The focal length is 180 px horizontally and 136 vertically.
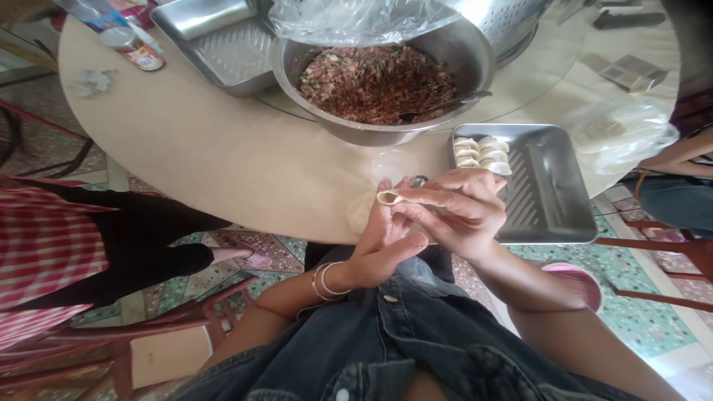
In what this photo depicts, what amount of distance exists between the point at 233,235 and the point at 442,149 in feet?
3.999

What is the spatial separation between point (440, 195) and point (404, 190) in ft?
0.092

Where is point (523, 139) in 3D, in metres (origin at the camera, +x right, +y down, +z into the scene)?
(0.313, -0.146, 0.330)

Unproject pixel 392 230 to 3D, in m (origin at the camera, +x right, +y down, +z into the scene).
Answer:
(0.039, 0.045, 0.190)

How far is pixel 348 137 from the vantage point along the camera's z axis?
274mm

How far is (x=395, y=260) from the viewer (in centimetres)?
14.1

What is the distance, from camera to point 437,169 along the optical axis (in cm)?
32.3

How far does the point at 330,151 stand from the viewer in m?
0.317

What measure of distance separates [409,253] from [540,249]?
4.898 feet

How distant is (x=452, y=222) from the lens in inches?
5.92

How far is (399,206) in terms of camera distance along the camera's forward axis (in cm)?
15.3

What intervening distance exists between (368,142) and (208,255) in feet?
2.624

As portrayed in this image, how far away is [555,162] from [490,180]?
278 mm

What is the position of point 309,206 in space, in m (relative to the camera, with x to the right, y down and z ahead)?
(-0.078, 0.018, 0.292)

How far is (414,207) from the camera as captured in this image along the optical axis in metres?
0.152

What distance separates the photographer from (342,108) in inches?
10.72

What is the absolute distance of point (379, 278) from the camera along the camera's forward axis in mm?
143

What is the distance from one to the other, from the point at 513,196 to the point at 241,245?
1.234m
